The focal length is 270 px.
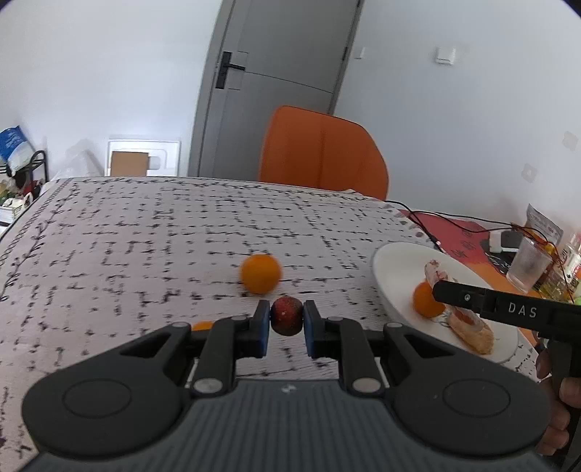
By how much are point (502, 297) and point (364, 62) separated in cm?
169.1

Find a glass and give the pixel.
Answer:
[528, 265]

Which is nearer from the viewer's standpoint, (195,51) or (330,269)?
(330,269)

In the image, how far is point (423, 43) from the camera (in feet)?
2.96

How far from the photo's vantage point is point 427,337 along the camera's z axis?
8.2 centimetres

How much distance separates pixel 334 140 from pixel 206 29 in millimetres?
1111

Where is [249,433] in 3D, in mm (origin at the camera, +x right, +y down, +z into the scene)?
(-8, 38, 44)

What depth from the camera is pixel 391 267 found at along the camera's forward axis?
297 millimetres

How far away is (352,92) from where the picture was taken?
1.47 metres

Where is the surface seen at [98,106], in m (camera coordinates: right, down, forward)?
(-1.107, -0.793, 1.136)

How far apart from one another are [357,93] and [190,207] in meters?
1.47

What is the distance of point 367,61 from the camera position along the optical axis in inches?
51.41

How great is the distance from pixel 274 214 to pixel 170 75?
1.39m

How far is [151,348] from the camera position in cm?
7.7

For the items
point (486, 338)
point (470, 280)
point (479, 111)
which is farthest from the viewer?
point (479, 111)

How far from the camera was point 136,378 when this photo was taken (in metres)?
0.06

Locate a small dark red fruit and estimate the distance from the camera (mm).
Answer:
[286,315], 128 mm

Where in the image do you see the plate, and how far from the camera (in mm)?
(395, 261), 307 mm

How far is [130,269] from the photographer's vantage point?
221 millimetres

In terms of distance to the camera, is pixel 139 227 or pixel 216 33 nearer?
pixel 139 227

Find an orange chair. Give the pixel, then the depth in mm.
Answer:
(321,150), 808 mm
